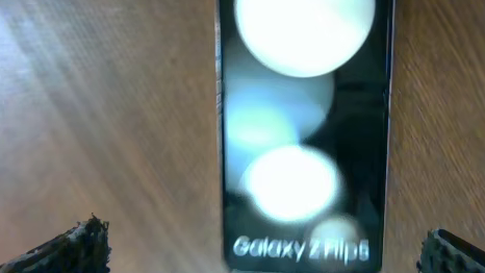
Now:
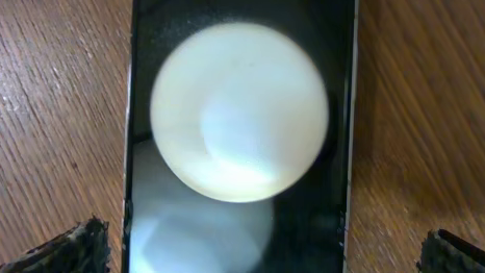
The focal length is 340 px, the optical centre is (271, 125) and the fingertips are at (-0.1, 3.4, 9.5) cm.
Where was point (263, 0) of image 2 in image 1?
out of view
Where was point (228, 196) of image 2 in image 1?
[298, 73]
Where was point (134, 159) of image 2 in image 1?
[225, 49]
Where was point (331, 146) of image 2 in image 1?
[375, 35]
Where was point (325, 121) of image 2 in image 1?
[372, 12]
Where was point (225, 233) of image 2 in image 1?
[297, 101]
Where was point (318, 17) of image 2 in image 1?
out of view
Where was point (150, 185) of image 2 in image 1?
[238, 68]
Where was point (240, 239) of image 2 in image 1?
[309, 105]
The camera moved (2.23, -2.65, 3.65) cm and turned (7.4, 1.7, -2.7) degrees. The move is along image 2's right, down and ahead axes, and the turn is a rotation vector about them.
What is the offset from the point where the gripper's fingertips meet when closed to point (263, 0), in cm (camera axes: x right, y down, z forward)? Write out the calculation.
Match in image 1: out of view, so can't triangulate
Estimated depth: about 11.1 cm
Right of the camera = (x - centre x) * depth / focal length = (263 - 271) * 11.1 / 340 = -0.3 cm
Down from the camera = (y - centre y) * depth / focal length = (0 - 125) * 11.1 / 340 = -4.1 cm
Offset = (right, down, depth) - fingertips = (-0.3, -4.1, 11.1) - (-0.1, 3.4, 9.5) = (-0.2, -7.5, 1.6) cm
Would the fingertips close on that exact spot? no
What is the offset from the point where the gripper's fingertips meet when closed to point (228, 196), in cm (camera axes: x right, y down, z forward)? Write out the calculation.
Match in image 1: (298, 73)
Lens distortion: small
Without the rotation = (298, 73) rotated by (-7.4, -1.7, 2.7) degrees = (289, 118)
Shift in y = 118 - 196 = -78 px
Pixels from centre = 118 - 125 = -7 px
Depth = (focal length * move down - pixels from centre * move ahead) / shift = (340 * (-2.65) - (-7) * 3.65) / (-78) = (-901 - (-25.55)) / (-78) = -875.45 / (-78) = 11.2 cm
Right of the camera = (x - centre x) * depth / focal length = (228 - 271) * 11.2 / 340 = -1.4 cm
Down from the camera = (y - centre y) * depth / focal length = (196 - 125) * 11.2 / 340 = 2.3 cm
Offset = (right, down, depth) - fingertips = (-1.4, 2.3, 11.2) - (-0.1, 3.4, 9.5) = (-1.3, -1.1, 1.7) cm
Would the fingertips close on that exact spot? no
